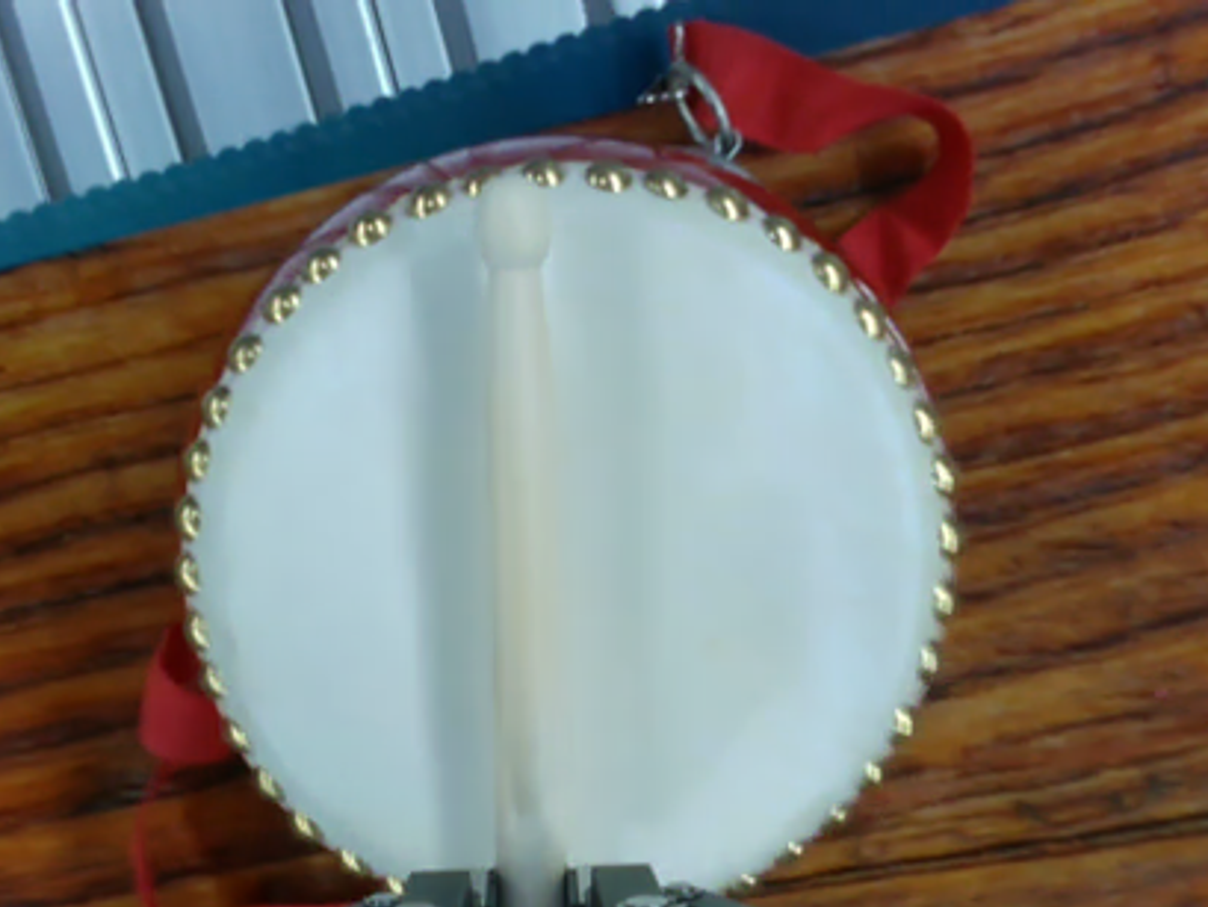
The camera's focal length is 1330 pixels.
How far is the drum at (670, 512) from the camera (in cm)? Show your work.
Actual span: about 16.0 cm
Endpoints: (184, 499), (949, 521)
Span in pixels = sqrt((949 - 184)^2 + (521 - 499)^2) = 765 px
Depth = focal length * actual span / span in pixels = 1330 * 16.0 / 765 = 27.8 cm
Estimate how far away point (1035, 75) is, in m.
0.372
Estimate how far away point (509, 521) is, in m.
0.263
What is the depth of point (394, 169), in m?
0.376
